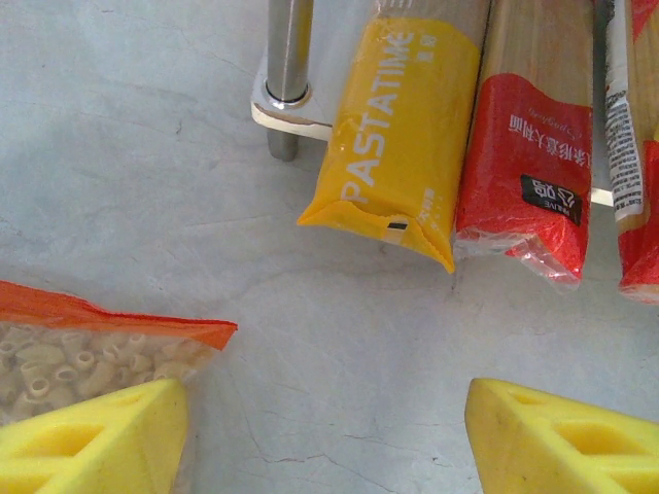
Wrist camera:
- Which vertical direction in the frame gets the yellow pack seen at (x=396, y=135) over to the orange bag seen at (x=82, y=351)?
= down
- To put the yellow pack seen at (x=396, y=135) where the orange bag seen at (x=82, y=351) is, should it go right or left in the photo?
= left
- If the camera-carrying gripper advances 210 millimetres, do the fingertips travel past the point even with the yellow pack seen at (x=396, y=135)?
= yes
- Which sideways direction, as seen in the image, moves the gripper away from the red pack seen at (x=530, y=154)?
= left
